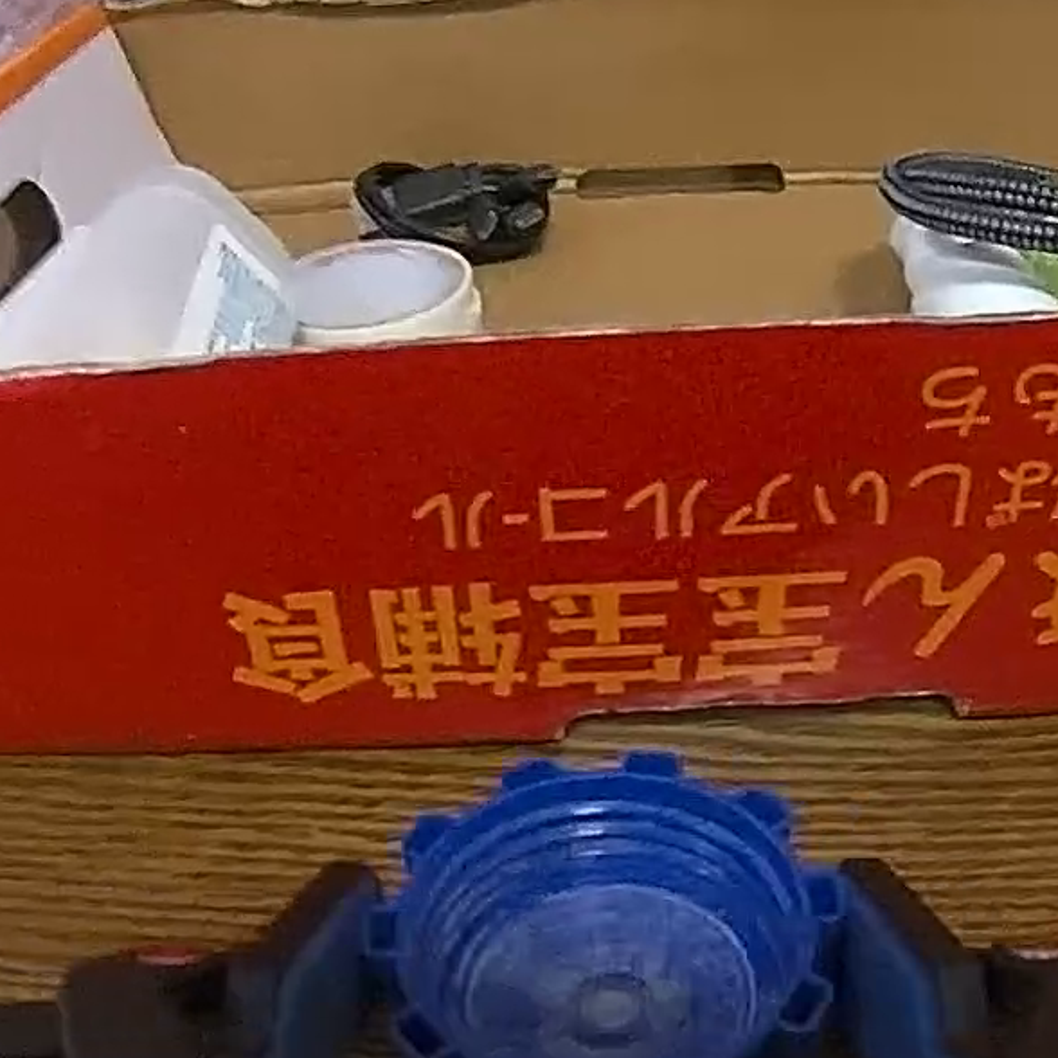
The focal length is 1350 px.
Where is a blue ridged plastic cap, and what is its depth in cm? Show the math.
Position in the image: (601, 956)
Opposite edges: (379, 981), (835, 943)
Apparent size = √((835 − 379)² + (981 − 943)²) = 458 px
Actual size ≈ 4.8 cm
Depth = focal length × actual size ÷ apparent size = 1350 × 4.8 ÷ 458 = 14.1 cm
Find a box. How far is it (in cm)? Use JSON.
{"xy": [702, 470], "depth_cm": 16.7}
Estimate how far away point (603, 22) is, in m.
0.35
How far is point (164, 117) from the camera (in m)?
0.36
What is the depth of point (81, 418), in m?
0.16
